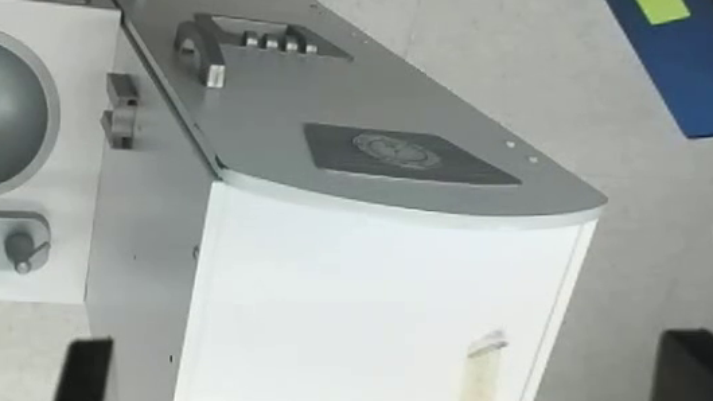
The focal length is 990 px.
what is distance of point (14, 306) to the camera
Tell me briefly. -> Somewhere near 1381 millimetres.
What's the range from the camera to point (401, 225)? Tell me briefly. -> I'd say 578 millimetres.
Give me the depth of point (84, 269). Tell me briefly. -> The depth is 942 millimetres.
